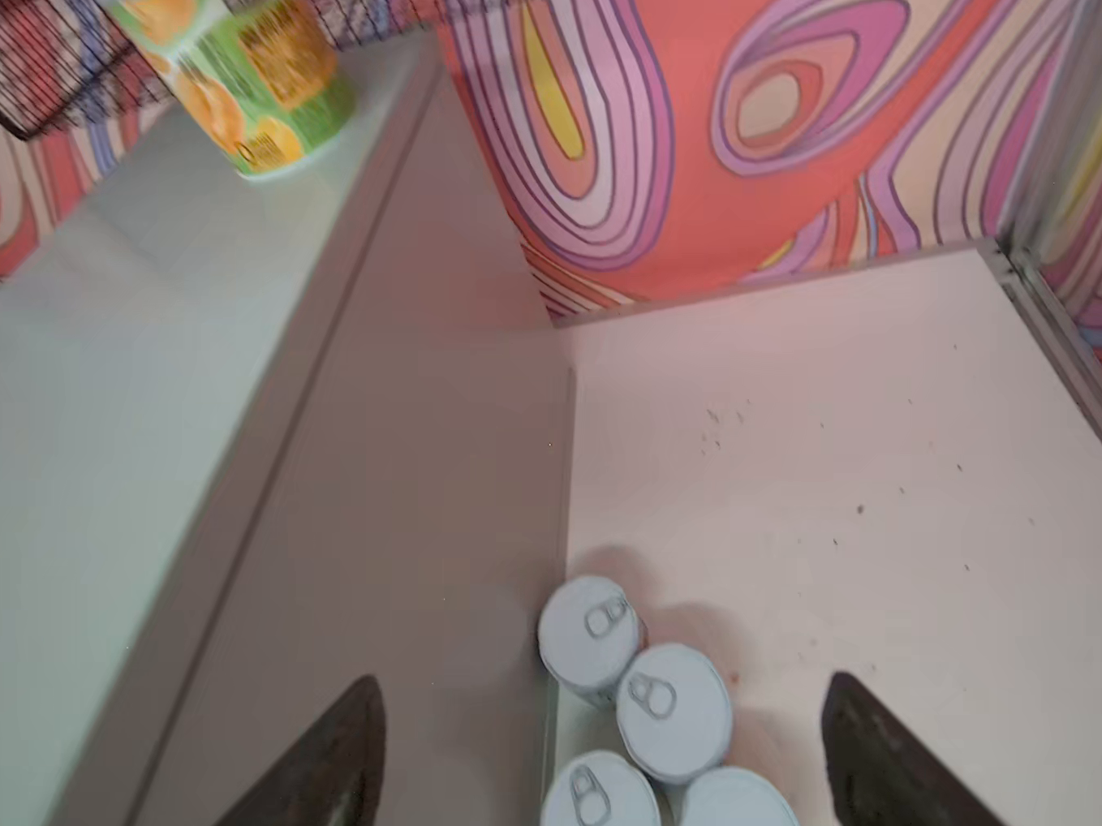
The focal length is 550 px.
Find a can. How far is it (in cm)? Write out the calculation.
Location: (671, 698)
Endpoints: (621, 736), (726, 688)
Size in pixels = sqrt((726 - 621)^2 + (736 - 688)^2) = 115 px
Physical size ≈ 7.4 cm
Distance from the camera = focal length * physical size / size in pixels = 550 * 7.4 / 115 = 35.4 cm
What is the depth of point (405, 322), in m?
0.277
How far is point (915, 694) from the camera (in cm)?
37.9
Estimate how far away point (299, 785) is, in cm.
6.9
